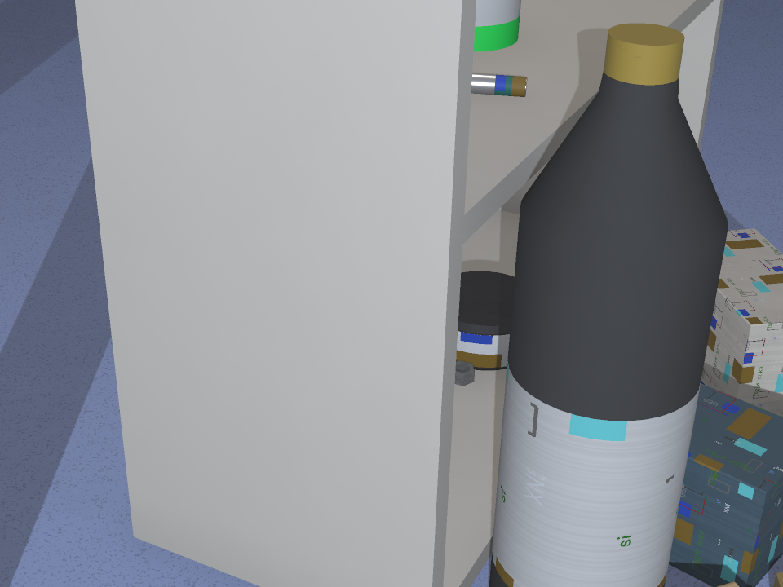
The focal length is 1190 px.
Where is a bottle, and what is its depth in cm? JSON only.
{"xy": [608, 333], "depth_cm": 48.9}
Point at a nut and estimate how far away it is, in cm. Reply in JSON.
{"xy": [464, 373], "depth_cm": 78.2}
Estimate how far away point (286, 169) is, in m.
0.507
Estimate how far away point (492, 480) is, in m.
0.698
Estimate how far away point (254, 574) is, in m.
0.634
